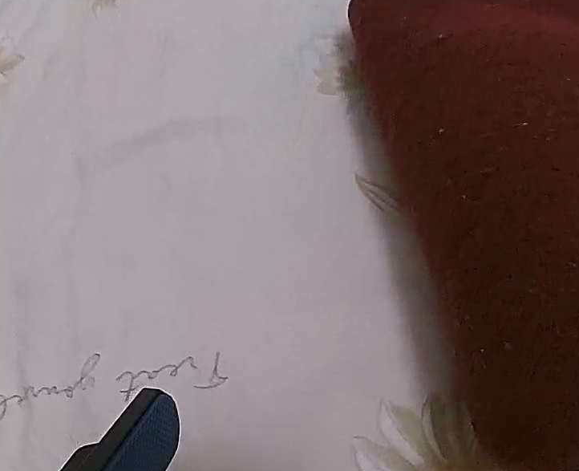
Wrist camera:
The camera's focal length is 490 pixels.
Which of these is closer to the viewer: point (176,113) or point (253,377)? Point (253,377) is nearer.
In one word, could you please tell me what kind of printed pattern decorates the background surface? Floral
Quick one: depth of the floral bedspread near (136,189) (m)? Approximately 0.233 m.
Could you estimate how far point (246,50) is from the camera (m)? Roughly 0.262 m from the viewpoint.
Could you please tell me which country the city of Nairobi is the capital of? Nairobi is the capital of Kenya.
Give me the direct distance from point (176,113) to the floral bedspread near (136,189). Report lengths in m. Roughly 0.046 m in a straight line.
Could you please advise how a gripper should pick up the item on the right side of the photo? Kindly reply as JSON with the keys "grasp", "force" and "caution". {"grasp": "pinch a fold or edge of the soft dark red cloth", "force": "gentle but firm", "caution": "avoid snagging it or catching the fabric underneath"}
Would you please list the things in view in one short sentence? There is a dark red cloth item on a white fabric printed with flowers and cursive writing, with part of a dark gripper at the bottom left.
